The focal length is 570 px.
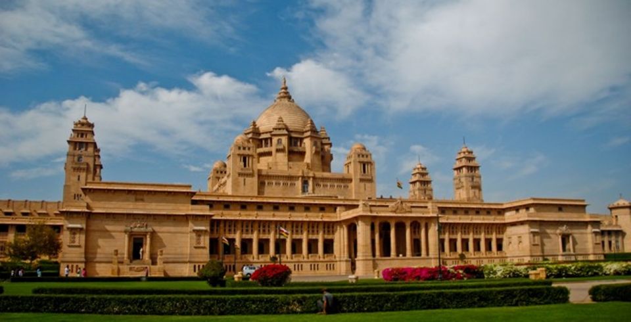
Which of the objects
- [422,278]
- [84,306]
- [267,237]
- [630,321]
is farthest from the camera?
[267,237]

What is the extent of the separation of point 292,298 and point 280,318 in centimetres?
240

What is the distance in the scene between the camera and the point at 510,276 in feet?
148

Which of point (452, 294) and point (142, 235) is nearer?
point (452, 294)

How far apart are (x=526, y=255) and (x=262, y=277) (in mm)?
53207

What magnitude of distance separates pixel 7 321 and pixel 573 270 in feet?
138

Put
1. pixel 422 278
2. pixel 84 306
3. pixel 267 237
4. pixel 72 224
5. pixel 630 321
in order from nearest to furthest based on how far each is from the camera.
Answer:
pixel 630 321, pixel 84 306, pixel 422 278, pixel 72 224, pixel 267 237

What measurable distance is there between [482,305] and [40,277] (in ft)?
117

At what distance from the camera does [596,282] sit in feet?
129

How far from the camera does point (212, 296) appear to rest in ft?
84.9

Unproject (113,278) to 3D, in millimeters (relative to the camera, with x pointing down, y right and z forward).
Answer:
(9873, -16913, 48094)

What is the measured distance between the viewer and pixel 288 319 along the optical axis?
23141 mm

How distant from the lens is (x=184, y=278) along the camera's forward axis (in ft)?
163

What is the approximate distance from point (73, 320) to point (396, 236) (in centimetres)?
5473

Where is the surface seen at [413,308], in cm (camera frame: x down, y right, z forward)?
(678, 448, 2641)

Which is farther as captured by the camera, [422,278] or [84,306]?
[422,278]

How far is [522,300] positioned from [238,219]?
44.5 metres

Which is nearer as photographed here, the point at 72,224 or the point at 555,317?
the point at 555,317

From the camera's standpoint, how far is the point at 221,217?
6688 centimetres

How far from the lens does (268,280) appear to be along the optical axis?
3488 cm

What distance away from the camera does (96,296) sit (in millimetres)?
25703

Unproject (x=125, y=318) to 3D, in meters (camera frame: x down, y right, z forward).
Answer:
(6.46, -7.78, 23.59)

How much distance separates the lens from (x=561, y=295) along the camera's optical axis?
90.8ft
